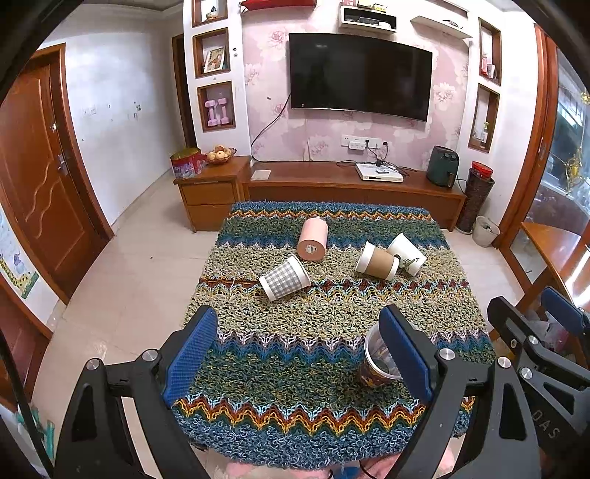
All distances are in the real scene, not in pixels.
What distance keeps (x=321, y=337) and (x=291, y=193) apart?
1264mm

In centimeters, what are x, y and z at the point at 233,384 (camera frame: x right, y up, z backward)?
(-10.5, -23.0, -31.8)

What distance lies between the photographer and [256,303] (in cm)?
44.1

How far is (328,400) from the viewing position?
29.6cm

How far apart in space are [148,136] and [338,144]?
219.2cm

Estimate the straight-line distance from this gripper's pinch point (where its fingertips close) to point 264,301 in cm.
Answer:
32.9

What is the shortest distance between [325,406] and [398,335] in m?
0.29

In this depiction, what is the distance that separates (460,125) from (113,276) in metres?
3.09

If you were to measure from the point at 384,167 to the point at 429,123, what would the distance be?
22.90 inches

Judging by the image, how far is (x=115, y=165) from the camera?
5.396 feet

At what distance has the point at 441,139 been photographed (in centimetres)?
148.7

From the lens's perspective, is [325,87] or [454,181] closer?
[325,87]

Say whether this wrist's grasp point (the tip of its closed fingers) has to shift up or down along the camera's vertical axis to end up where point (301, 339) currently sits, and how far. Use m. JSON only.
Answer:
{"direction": "down", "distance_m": 0.132}

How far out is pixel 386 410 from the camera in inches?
10.69

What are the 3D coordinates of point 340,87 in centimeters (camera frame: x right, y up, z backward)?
(31.3, 113.7, -131.2)

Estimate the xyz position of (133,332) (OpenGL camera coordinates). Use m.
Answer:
(-0.957, -0.504, -1.008)

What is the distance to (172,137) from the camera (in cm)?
252.3

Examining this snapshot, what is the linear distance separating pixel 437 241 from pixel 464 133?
1578mm

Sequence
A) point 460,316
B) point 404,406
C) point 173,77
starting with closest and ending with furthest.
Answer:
1. point 404,406
2. point 460,316
3. point 173,77

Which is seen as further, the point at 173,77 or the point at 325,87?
the point at 173,77

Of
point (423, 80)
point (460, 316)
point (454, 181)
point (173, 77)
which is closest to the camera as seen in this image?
point (460, 316)

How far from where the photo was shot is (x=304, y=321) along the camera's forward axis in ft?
1.34

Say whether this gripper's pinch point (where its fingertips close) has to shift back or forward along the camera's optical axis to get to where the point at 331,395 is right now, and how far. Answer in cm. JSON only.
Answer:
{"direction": "forward", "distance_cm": 17.1}

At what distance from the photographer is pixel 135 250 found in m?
1.52

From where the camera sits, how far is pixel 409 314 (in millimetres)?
402

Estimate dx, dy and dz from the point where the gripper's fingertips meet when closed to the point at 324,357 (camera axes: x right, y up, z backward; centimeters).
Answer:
(4.9, -15.6, -22.3)

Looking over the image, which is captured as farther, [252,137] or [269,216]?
[252,137]
